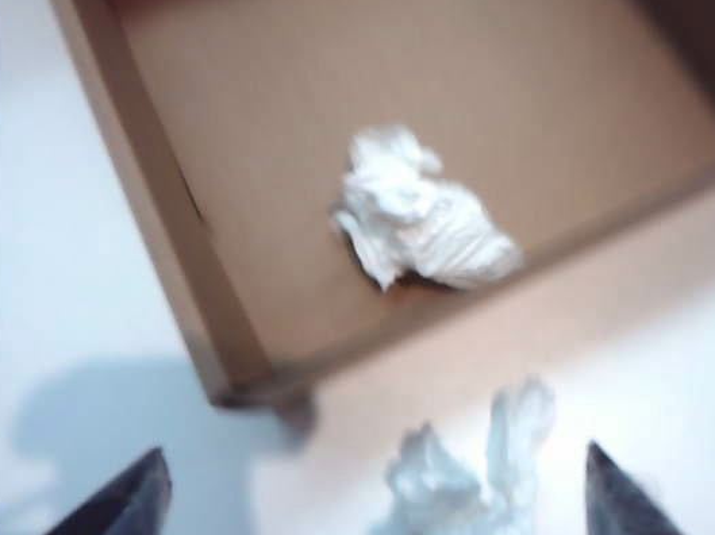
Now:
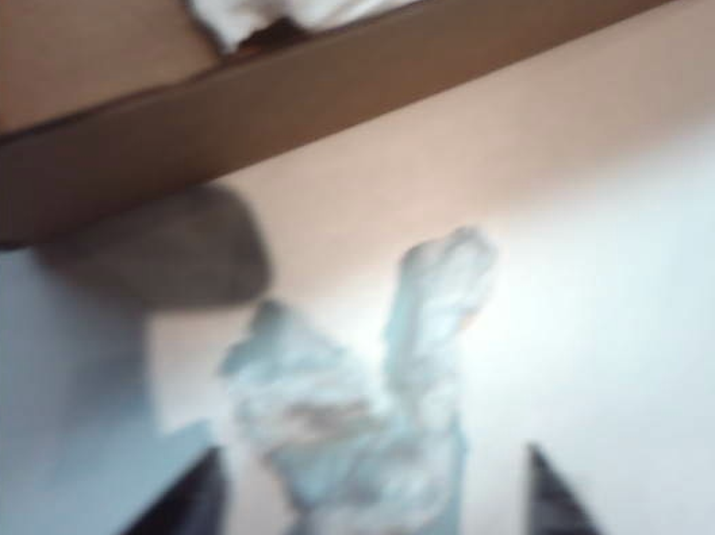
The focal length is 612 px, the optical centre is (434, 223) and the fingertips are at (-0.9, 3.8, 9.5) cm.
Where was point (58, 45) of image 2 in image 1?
[287, 293]
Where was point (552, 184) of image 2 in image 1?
[589, 345]
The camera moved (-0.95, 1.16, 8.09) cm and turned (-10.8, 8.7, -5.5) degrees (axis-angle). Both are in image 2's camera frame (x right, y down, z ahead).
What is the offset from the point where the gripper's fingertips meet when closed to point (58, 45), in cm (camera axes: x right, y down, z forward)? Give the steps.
Match in image 1: (287, 293)
Lens distortion: small
With the camera's turn undone = (287, 293) rotated by (10.8, -8.7, 5.5) degrees = (184, 158)
Parallax in x = 184 − 58 = 126 px
Pixels from centre = 184 − 434 = -250 px
Depth = (focal length × move right − pixels from centre × move ahead) / parallax = (612 × (-0.95) − (-250) × 8.09) / 126 = (-581.4 − (-2022.5)) / 126 = 1441.1 / 126 = 11.4 cm
Right of the camera = (x − centre x) × depth / focal length = (58 − 434) × 11.4 / 612 = -7.0 cm
Down from the camera = (y − centre y) × depth / focal length = (45 − 223) × 11.4 / 612 = -3.3 cm
Offset = (right, down, depth) − fingertips = (-7.0, -3.3, 11.4) − (-0.9, 3.8, 9.5) = (-6.1, -7.1, 1.9) cm
Would closing now pinch that exact spot? no
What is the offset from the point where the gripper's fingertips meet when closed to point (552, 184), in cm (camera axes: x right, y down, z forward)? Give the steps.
Match in image 1: (589, 345)
Lens distortion: small
With the camera's turn undone = (589, 345) rotated by (10.8, -8.7, 5.5) degrees = (484, 236)
Parallax in x = 484 − 552 = -68 px
Pixels from centre = 484 − 434 = 50 px
Depth = (focal length × move right − pixels from centre × move ahead) / parallax = (612 × (-0.95) − 50 × 8.09) / (-68) = (-581.4 − 404.5) / (-68) = -985.9 / (-68) = 14.5 cm
Right of the camera = (x − centre x) × depth / focal length = (552 − 434) × 14.5 / 612 = 2.8 cm
Down from the camera = (y − centre y) × depth / focal length = (184 − 223) × 14.5 / 612 = -0.9 cm
Offset = (right, down, depth) − fingertips = (2.8, -0.9, 14.5) − (-0.9, 3.8, 9.5) = (3.7, -4.7, 5.0) cm
Would closing now pinch that exact spot? no
